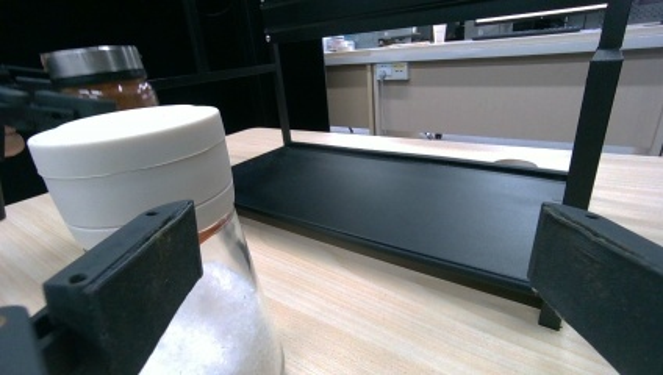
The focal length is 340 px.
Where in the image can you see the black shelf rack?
(407, 203)

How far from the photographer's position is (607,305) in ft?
0.170

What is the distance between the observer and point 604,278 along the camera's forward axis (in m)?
0.052

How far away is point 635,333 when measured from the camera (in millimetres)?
49

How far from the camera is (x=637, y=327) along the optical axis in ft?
0.159

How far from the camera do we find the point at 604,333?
0.053 meters

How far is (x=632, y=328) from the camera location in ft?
0.161

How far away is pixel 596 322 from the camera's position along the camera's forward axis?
0.054m

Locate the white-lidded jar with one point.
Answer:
(141, 180)

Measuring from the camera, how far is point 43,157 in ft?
0.200
